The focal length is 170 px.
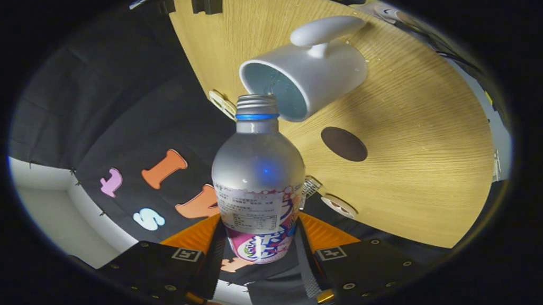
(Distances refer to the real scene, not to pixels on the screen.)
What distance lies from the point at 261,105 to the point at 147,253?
0.113 m

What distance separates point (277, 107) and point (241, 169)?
0.048 meters

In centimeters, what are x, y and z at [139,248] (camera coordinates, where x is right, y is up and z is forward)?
(-6.9, -6.0, 5.8)

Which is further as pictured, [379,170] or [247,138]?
[379,170]

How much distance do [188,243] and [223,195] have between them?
4.2 centimetres

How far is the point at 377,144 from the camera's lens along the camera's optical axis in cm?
17.3

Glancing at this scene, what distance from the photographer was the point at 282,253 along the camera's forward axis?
0.396 ft

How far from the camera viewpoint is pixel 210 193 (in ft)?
2.269

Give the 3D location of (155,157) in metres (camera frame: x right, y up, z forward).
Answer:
(-0.483, -0.024, 0.612)

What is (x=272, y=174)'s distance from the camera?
0.298 ft

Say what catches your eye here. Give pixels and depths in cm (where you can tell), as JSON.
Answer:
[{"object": "wooden table", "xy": [418, 169]}, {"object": "silver bottle", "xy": [258, 179], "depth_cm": 8.9}, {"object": "small round tag", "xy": [222, 103]}, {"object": "dark round coaster", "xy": [343, 143]}, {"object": "white mug", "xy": [305, 77], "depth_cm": 8.9}, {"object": "light floor strip", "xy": [64, 212]}]

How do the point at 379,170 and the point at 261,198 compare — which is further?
the point at 379,170

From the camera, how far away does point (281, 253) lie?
0.394 feet

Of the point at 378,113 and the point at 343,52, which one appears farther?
the point at 378,113

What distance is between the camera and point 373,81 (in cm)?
11.7

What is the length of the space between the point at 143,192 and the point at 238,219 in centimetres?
76.0

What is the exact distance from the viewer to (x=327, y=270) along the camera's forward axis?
0.183 ft

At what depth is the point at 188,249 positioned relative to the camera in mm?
69
